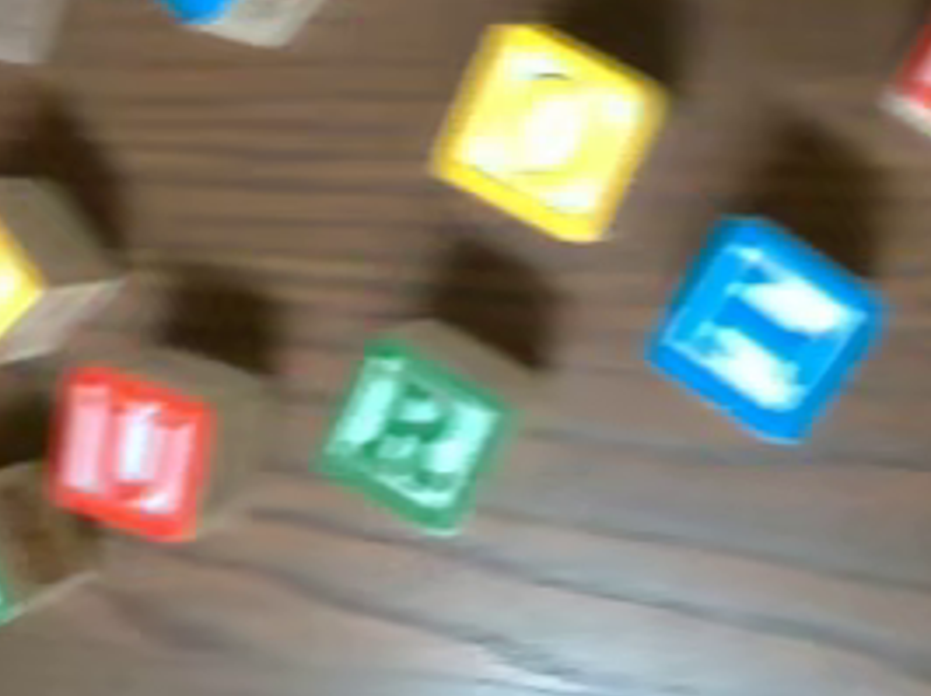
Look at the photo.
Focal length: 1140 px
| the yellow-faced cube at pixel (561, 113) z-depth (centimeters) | 19.6 |
